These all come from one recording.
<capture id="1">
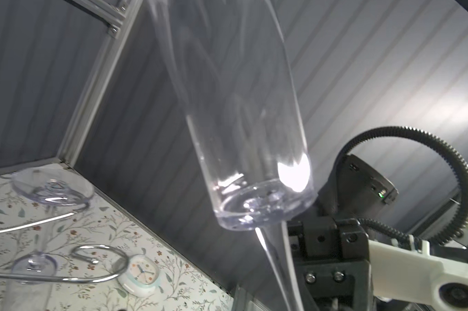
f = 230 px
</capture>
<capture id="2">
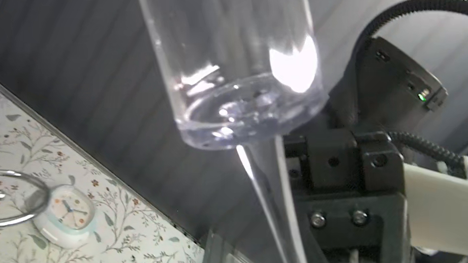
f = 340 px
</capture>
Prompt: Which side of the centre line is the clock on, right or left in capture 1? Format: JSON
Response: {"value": "left"}

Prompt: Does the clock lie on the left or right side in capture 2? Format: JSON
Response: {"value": "left"}

